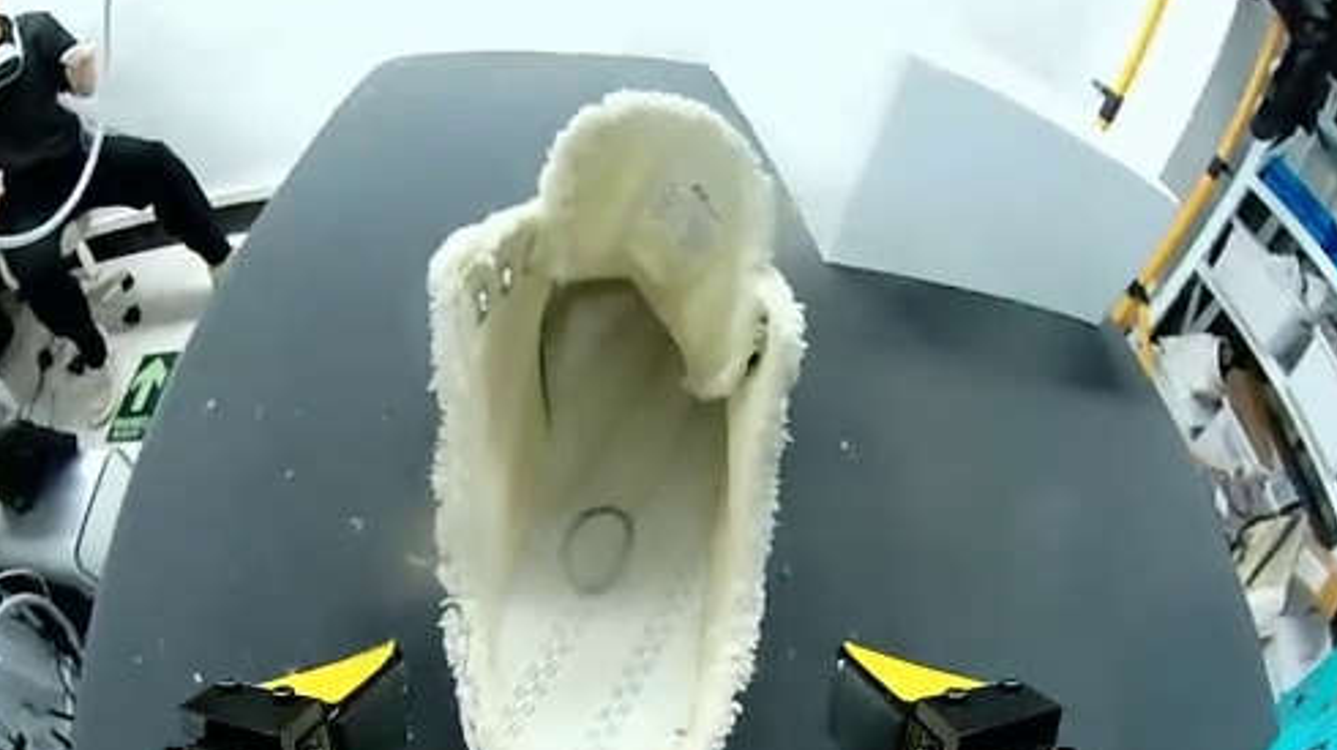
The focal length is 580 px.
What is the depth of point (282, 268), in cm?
26.6
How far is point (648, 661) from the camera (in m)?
0.163
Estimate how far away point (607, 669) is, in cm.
16.0
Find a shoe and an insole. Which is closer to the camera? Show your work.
Shoe: pixel (612, 315), depth ≈ 25.1 cm
Insole: pixel (607, 593), depth ≈ 17.7 cm
Depths: 17.7 < 25.1
Answer: insole
